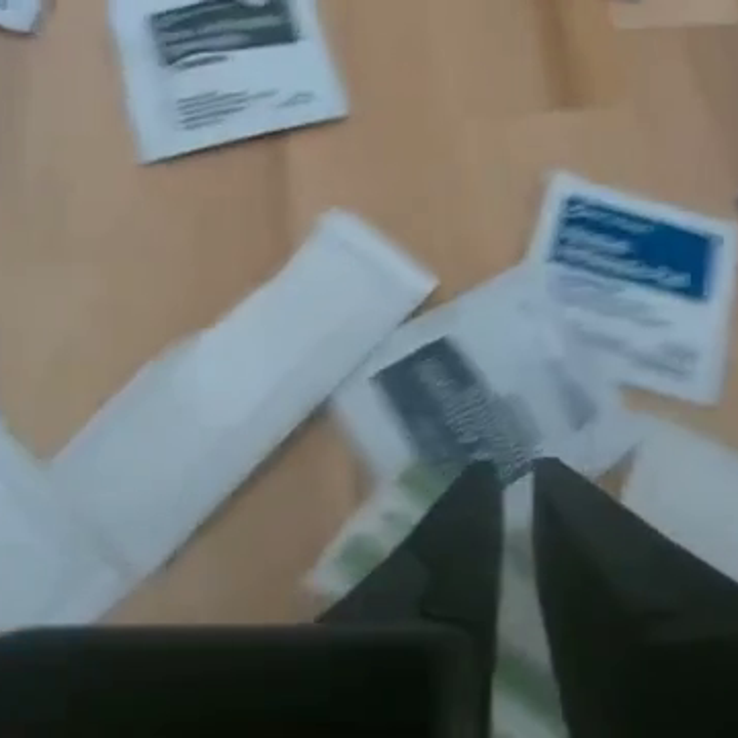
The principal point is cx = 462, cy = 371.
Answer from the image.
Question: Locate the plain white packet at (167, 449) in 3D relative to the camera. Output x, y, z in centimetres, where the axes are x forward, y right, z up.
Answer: [13.9, -6.1, -1.6]

